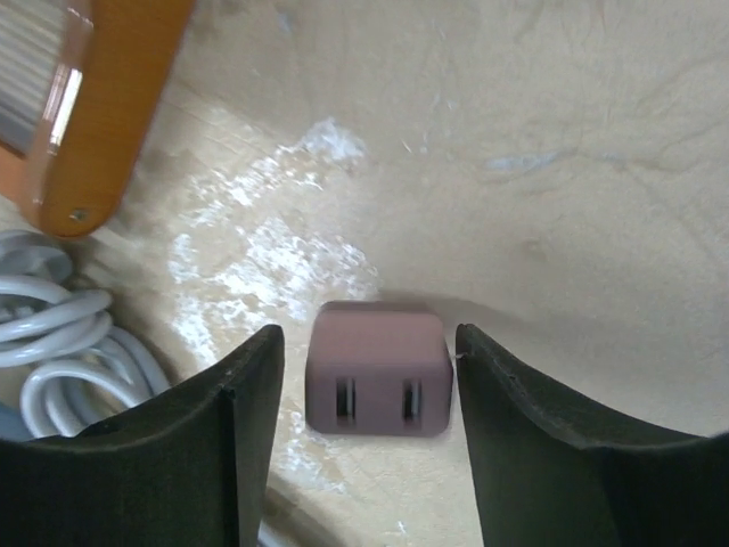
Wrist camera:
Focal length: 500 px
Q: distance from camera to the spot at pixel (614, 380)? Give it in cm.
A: 17.3
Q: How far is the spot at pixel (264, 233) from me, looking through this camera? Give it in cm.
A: 20.1
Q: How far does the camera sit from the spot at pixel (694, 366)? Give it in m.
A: 0.165
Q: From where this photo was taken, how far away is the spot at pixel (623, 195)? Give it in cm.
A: 16.4
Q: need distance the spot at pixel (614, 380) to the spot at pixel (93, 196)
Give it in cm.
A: 21.2
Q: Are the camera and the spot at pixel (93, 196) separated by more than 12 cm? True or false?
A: true
